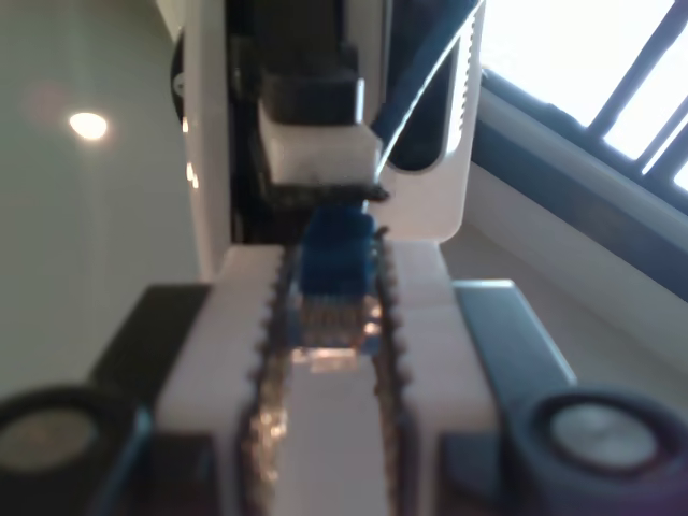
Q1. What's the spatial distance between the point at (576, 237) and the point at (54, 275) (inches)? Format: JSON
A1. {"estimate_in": 76.9}

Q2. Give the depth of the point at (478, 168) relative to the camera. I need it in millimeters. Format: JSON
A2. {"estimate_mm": 2581}

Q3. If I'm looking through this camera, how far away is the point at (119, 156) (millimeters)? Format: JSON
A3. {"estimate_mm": 2461}

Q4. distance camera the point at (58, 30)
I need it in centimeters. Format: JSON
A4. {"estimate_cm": 245.6}

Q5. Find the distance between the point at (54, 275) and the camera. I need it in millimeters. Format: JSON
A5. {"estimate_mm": 2241}

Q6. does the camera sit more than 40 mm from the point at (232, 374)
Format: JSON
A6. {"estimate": true}

